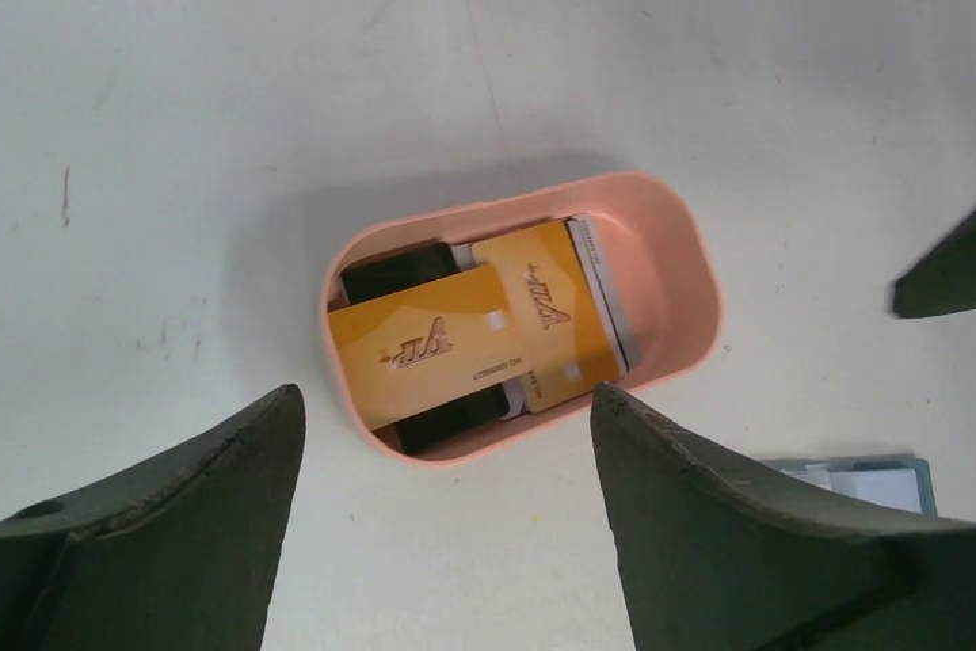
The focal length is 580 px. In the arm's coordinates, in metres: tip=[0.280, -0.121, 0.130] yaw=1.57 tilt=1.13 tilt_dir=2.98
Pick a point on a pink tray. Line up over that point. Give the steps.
Pink tray: pixel (643, 220)
Spot straight below the gripper: (371, 421)
Error right in the picture: about 0.141 m
Error up in the picture: about 0.107 m
Picture right, in the arm's axes = (cos(yaw), sin(yaw)) = (cos(1.57), sin(1.57)) = (0.001, 1.000)
Picture up, in the arm's axes = (-sin(yaw), cos(yaw)) = (-1.000, 0.001)
Move = error right * picture right + error up * picture up = 0.141 * (0.001, 1.000) + 0.107 * (-1.000, 0.001) = (-0.107, 0.141) m
New position = tip + move = (0.280, -0.121) + (-0.107, 0.141) = (0.173, 0.020) m
Length of the move = sqrt((-0.107)^2 + 0.141^2) = 0.177 m
Lined up already (within 0.02 m)? 0.177 >= 0.02, so no
